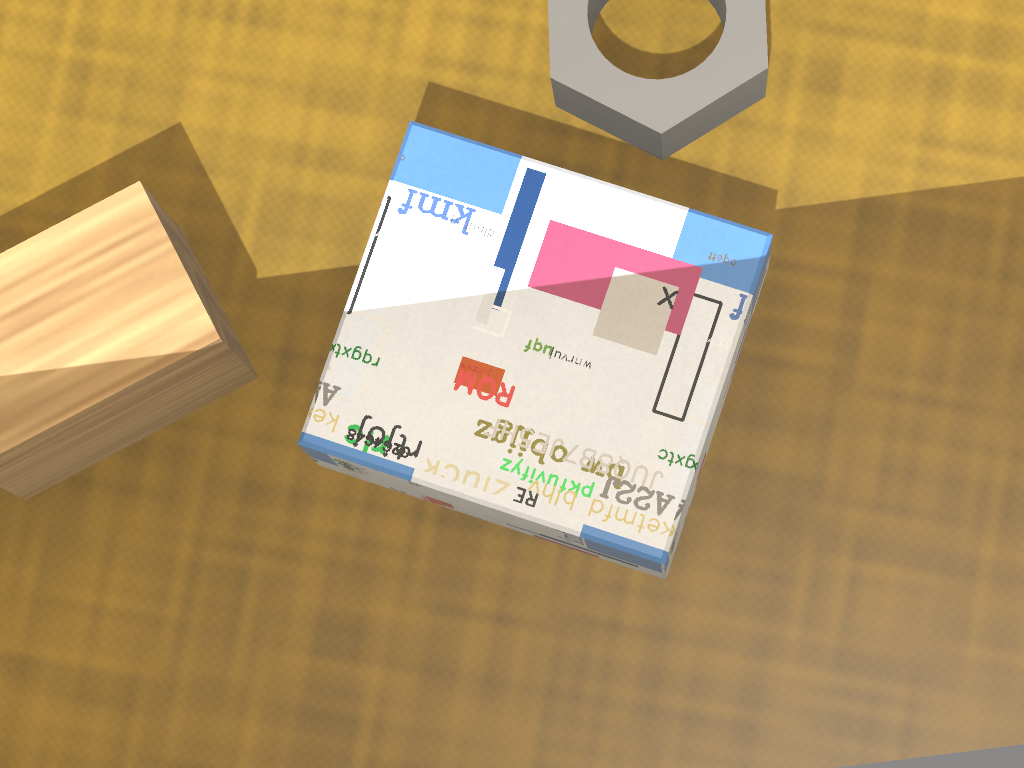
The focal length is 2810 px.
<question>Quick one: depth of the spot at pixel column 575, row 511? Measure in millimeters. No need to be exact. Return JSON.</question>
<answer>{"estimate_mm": 475}</answer>
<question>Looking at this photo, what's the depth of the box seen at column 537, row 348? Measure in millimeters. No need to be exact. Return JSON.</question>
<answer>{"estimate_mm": 480}</answer>
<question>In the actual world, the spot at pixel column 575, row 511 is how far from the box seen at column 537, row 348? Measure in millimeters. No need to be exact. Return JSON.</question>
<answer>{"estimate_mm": 29}</answer>
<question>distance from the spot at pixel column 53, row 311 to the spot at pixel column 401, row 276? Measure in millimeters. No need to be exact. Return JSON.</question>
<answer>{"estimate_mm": 59}</answer>
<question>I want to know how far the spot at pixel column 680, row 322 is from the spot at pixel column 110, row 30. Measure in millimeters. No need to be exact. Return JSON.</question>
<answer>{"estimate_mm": 126}</answer>
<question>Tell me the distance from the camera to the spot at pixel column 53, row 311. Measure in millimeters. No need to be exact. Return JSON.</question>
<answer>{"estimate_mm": 474}</answer>
